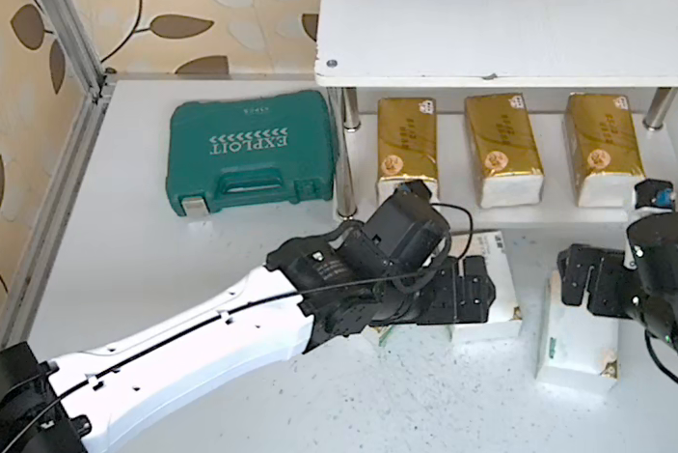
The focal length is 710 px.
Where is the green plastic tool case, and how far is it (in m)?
(228, 153), 1.066 m
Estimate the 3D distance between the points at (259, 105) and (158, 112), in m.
0.196
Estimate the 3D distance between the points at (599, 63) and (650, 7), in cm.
12.3
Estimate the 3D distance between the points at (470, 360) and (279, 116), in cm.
47.1
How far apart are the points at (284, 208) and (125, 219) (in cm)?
23.8
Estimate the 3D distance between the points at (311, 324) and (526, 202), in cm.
50.4
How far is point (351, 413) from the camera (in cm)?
87.3
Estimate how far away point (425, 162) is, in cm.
94.5
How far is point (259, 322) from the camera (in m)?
0.520
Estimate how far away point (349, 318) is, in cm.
56.9
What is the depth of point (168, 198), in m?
1.032
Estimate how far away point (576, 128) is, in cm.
100.1
